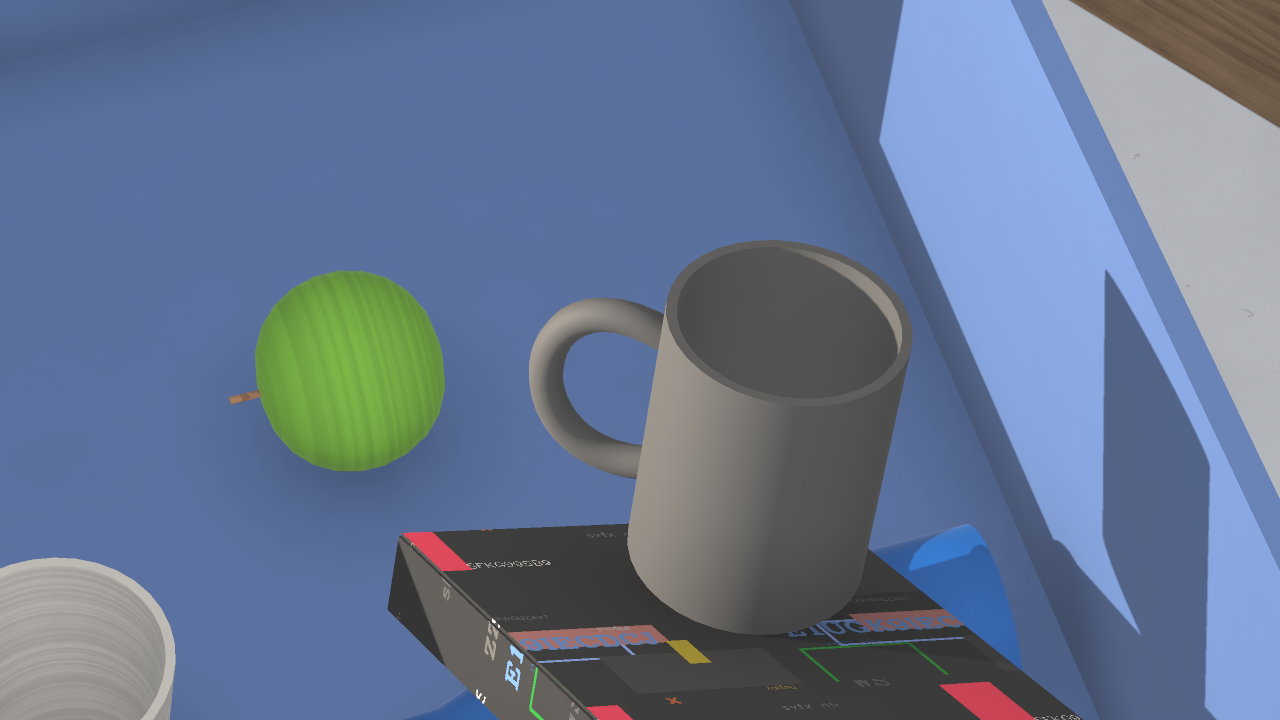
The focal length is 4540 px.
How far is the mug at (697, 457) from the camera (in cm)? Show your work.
Actual span ~ 10.6 cm
Edges: (666, 604), (744, 242)
Span in pixels = sqrt((744 - 666)**2 + (604 - 242)**2) = 370 px
Depth = focal length * actual span / span in pixels = 4540 * 10.6 / 370 = 130.1 cm
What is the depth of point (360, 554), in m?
1.489
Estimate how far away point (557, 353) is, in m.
1.289
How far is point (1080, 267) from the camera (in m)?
1.338
